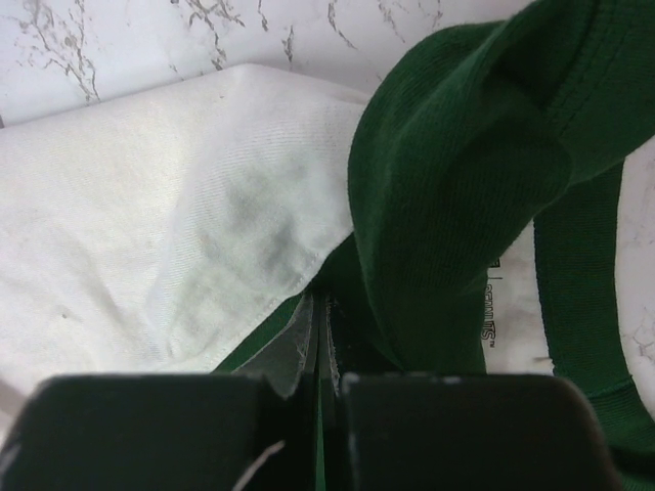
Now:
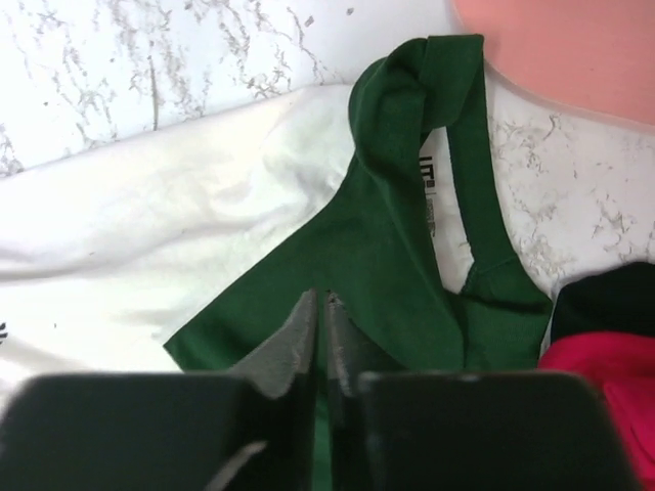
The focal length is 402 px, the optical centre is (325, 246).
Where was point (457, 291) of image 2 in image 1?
hidden
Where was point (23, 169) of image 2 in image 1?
out of view
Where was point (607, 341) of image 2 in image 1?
out of view
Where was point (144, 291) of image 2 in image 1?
[25, 360]
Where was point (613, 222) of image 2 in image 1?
out of view
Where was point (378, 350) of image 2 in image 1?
on the gripper
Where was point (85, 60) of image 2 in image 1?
out of view
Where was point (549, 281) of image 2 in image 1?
out of view
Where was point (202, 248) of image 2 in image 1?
[112, 307]
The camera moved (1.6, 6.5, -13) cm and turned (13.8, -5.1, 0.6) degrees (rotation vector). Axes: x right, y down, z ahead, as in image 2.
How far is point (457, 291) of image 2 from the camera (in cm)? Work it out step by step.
Match in image 1: hidden, so can't triangulate
Depth ≈ 25.0 cm
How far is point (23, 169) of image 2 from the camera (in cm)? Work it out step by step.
Match in image 1: out of view, so can't triangulate
Depth ≈ 33.4 cm
